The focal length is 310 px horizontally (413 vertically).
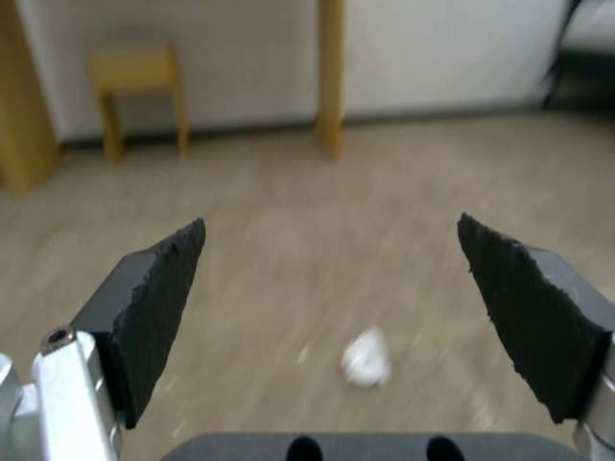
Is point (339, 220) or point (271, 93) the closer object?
point (339, 220)

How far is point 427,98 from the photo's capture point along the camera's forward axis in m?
1.91

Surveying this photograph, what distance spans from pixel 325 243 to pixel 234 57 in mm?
1095

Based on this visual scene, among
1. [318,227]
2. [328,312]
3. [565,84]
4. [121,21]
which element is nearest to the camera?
[328,312]

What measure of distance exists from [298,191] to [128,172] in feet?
2.62

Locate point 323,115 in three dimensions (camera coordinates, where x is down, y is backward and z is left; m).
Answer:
(-0.450, -1.604, -0.072)

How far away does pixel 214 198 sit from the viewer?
1.21 metres

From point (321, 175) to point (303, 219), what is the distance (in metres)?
0.32

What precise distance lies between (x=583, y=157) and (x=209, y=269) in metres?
1.71

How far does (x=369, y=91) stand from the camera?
1.83m

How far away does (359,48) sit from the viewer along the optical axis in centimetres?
175.1

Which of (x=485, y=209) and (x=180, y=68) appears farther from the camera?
(x=180, y=68)

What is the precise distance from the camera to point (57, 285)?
2.752 ft

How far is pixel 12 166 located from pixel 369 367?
1469 millimetres

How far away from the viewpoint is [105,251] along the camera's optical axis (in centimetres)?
95.1

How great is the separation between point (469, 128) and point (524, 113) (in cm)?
51.7

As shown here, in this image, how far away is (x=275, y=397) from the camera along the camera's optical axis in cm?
59.6

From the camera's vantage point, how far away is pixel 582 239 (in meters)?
0.98

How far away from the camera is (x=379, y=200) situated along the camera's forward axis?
1183mm

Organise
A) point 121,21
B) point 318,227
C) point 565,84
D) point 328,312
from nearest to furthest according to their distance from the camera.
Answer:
point 328,312 < point 318,227 < point 121,21 < point 565,84

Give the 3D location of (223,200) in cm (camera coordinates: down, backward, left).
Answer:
(-9.1, -119.6, 32.6)

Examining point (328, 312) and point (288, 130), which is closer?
point (328, 312)

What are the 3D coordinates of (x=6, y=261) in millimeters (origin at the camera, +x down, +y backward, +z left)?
(65, -924, 900)
